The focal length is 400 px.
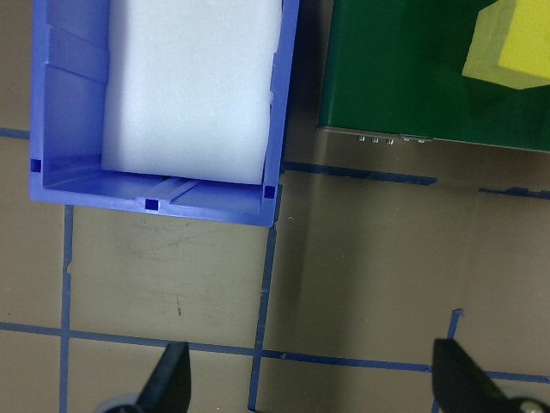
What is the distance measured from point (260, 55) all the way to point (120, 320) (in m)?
0.361

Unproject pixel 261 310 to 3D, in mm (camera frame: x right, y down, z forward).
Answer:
(-21, 129, 498)

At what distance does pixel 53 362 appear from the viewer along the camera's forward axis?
1.680 ft

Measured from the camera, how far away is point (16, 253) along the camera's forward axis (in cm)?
48.4

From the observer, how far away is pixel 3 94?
44.7cm

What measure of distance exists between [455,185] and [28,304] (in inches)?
21.33

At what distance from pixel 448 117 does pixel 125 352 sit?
0.469 metres

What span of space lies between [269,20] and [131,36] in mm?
142

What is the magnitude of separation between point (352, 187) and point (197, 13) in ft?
0.823

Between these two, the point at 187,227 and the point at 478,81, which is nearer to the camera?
the point at 478,81

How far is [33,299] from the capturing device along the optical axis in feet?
1.626

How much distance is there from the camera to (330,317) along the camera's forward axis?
19.67 inches

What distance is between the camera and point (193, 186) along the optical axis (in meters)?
0.415

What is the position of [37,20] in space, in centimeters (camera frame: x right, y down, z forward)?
(-18.6, -14.4, 30.6)

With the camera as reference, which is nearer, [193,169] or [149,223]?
[193,169]

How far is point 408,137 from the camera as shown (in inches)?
15.41

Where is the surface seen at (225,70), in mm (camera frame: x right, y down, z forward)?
(-55, -141, 412)

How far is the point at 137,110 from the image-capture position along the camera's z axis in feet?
1.369

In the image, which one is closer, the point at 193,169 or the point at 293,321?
the point at 193,169

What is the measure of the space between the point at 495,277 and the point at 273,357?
295mm

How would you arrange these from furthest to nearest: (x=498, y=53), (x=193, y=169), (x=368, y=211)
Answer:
(x=368, y=211) > (x=193, y=169) > (x=498, y=53)

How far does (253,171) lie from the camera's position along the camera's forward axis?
0.429m

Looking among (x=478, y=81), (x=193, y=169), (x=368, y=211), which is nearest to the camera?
(x=478, y=81)
